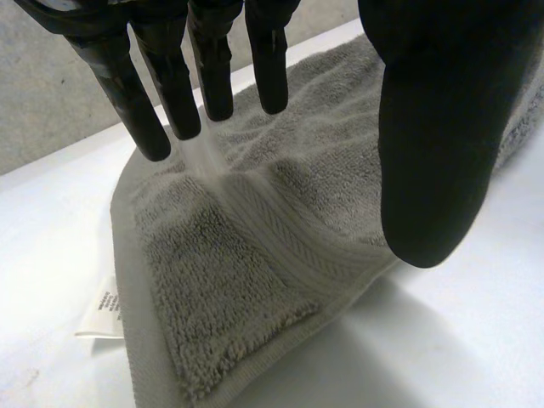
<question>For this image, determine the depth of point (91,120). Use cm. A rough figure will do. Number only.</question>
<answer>62</answer>
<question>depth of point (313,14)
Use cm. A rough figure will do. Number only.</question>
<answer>75</answer>
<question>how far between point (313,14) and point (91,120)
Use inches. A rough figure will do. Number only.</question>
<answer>21</answer>
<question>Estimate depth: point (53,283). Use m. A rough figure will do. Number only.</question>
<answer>0.26</answer>
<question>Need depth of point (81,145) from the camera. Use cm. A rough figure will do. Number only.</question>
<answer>58</answer>
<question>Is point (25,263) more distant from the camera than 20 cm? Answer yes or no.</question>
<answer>Yes</answer>
